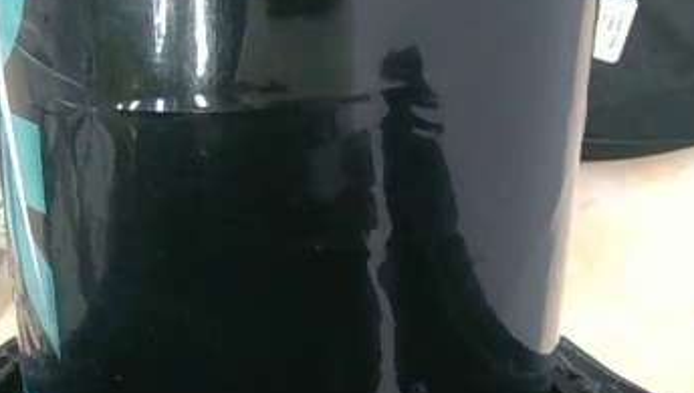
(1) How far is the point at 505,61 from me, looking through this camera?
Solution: 7.7 centimeters
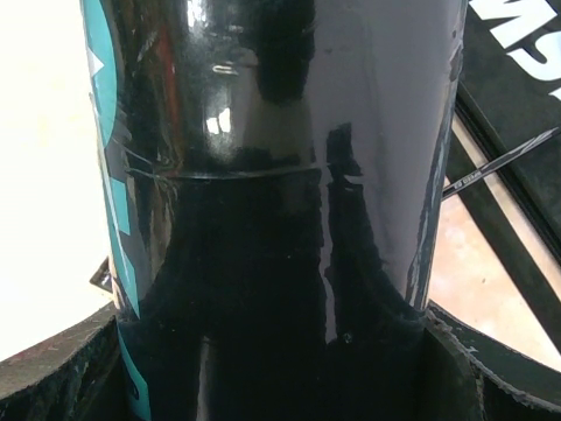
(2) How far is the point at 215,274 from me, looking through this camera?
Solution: 7.6 centimeters
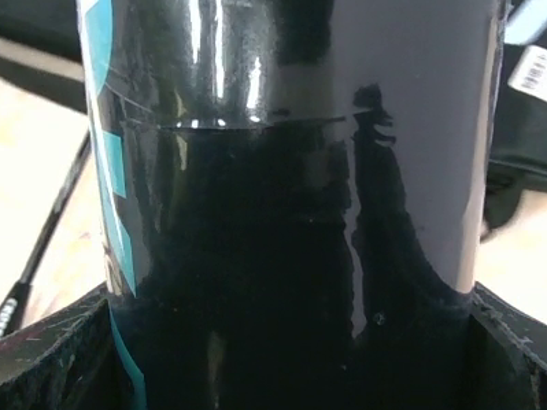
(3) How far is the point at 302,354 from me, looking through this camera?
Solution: 8.3 centimeters
